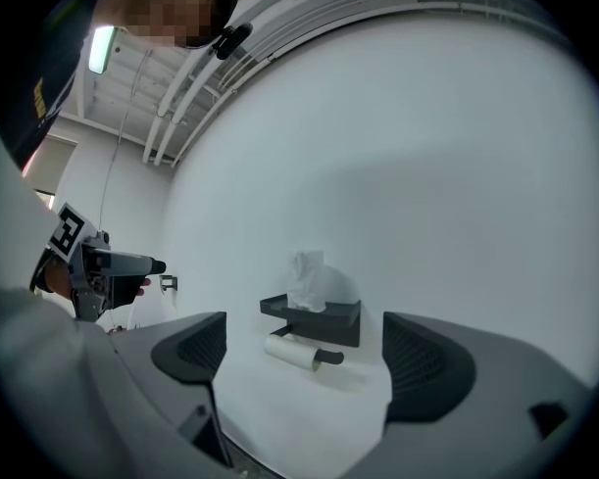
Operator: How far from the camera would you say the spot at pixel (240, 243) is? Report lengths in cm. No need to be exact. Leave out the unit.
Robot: 45
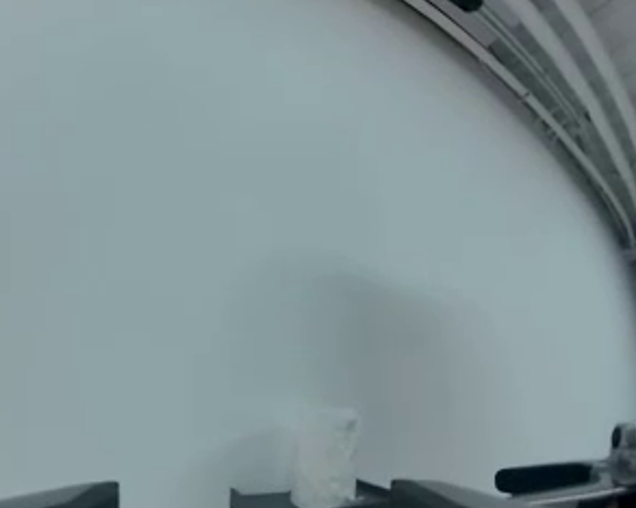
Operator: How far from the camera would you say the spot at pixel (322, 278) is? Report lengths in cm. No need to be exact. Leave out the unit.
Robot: 43
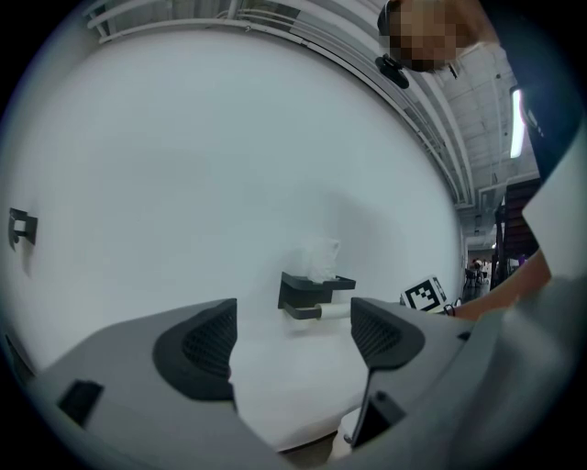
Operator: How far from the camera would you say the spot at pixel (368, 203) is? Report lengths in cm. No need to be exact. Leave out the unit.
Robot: 49
